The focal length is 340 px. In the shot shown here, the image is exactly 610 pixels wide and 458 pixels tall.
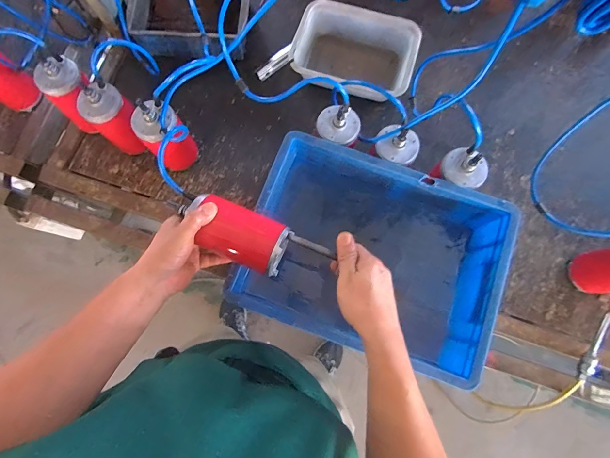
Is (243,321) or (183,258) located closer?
(183,258)

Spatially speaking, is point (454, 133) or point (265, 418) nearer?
point (265, 418)

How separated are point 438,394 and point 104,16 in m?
1.637

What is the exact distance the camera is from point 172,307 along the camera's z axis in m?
1.175

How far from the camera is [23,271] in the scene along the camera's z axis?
1.391 m

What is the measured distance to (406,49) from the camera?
2.341ft

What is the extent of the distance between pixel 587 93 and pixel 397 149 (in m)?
0.501

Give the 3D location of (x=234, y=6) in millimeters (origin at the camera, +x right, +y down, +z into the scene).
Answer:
(-146, -463, 702)

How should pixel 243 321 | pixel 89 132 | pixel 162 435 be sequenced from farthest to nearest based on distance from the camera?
pixel 243 321 → pixel 89 132 → pixel 162 435

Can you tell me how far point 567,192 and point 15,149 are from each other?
44.62 inches

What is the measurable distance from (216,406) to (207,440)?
0.042 m

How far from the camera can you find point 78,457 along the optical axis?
222mm

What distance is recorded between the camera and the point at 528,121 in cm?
71.4

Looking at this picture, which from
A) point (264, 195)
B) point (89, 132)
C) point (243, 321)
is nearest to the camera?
point (264, 195)

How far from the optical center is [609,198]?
2.238ft

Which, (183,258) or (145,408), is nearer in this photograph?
(145,408)

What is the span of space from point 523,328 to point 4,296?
1.800 metres

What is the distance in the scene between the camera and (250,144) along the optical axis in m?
0.724

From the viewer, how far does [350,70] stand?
30.28 inches

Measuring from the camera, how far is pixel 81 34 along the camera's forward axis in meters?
0.735

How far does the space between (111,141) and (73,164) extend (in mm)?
97

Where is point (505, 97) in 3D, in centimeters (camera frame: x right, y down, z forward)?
(43.4, -28.4, 72.9)

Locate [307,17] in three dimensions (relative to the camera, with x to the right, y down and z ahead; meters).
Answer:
(0.005, -0.441, 0.704)
